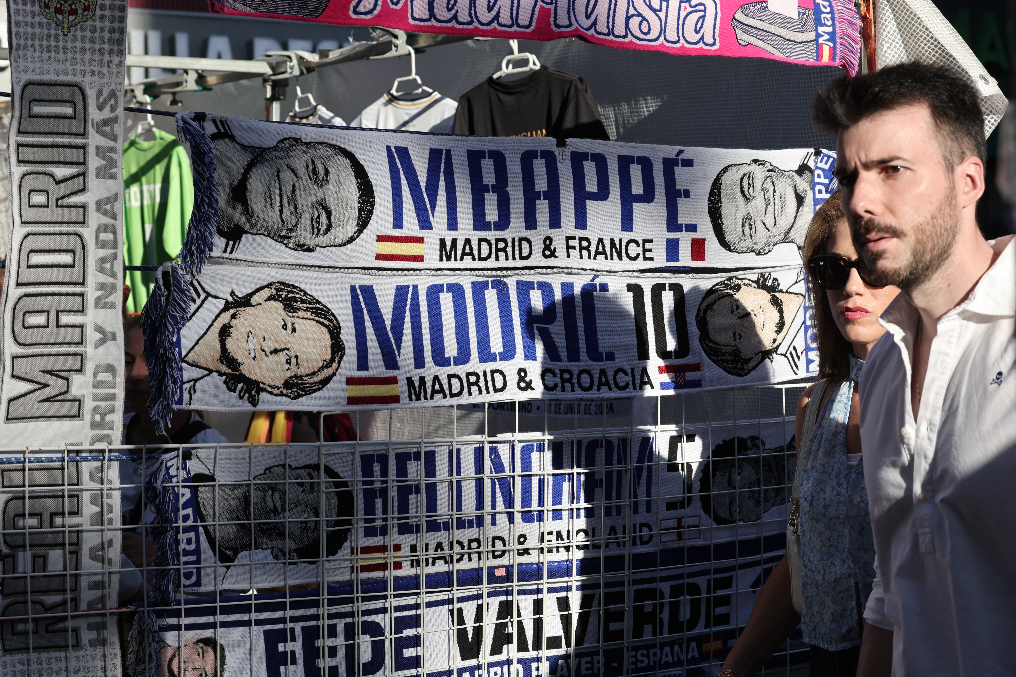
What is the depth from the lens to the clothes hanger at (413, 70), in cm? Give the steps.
Edge pixels: (406, 45), (430, 92)
True span across the line of sight ~ 23.2 cm
Apparent span = sqrt((430 - 406)**2 + (92 - 45)**2) = 53 px
Focal length ~ 820 px
Depth = focal length * true span / apparent span = 820 * 23.2 / 53 = 358.9 cm
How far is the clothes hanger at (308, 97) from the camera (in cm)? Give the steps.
Edge pixels: (298, 85), (298, 120)
True span across the line of sight ~ 17.2 cm
Apparent span = 120 - 85 = 35 px
Depth = focal length * true span / apparent span = 820 * 17.2 / 35 = 403.0 cm
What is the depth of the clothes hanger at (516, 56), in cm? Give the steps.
Edge pixels: (492, 76), (540, 64)
True span across the line of sight ~ 19.2 cm
Apparent span = sqrt((540 - 492)**2 + (76 - 64)**2) = 49 px
Depth = focal length * true span / apparent span = 820 * 19.2 / 49 = 321.3 cm
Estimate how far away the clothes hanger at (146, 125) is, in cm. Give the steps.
Edge pixels: (145, 94), (145, 141)
True span across the line of sight ~ 26.5 cm
Apparent span = 141 - 94 = 47 px
Depth = focal length * true span / apparent span = 820 * 26.5 / 47 = 462.3 cm
